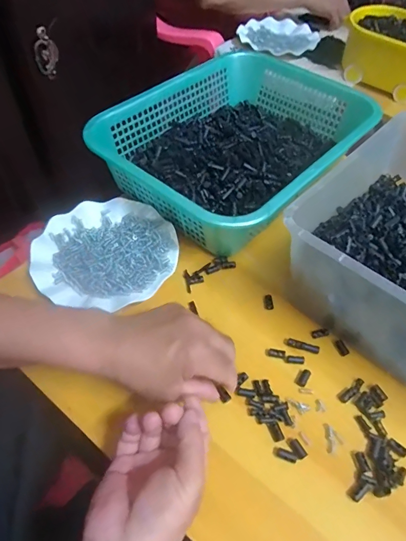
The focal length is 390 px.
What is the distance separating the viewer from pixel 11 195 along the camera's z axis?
91.1cm

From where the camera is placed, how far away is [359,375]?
427 millimetres

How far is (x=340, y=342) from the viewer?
44.6 cm

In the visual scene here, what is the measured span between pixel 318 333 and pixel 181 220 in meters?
0.22

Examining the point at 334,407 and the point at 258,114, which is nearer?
the point at 334,407

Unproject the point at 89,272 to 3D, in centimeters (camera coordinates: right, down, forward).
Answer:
(-14.0, 0.2, 48.1)

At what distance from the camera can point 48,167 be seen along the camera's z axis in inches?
36.27

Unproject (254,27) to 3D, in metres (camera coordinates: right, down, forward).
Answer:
(0.126, -0.599, 0.957)

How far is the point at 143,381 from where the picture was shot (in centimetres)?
33.5

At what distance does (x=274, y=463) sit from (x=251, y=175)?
0.36 meters

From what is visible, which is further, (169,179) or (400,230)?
(169,179)

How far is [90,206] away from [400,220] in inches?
16.28

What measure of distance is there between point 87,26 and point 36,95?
0.635ft

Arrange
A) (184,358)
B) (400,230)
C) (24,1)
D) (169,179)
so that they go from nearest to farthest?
(184,358), (400,230), (169,179), (24,1)

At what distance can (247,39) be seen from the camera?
892 mm

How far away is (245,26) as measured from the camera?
3.112 feet

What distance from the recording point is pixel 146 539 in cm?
26.2

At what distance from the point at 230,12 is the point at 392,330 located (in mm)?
868

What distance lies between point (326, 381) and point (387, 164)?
32.4 cm

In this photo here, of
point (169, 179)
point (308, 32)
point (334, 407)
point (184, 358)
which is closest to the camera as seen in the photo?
point (184, 358)

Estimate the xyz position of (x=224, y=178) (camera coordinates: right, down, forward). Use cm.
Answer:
(3.0, -13.0, 54.5)

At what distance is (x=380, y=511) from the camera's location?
351mm
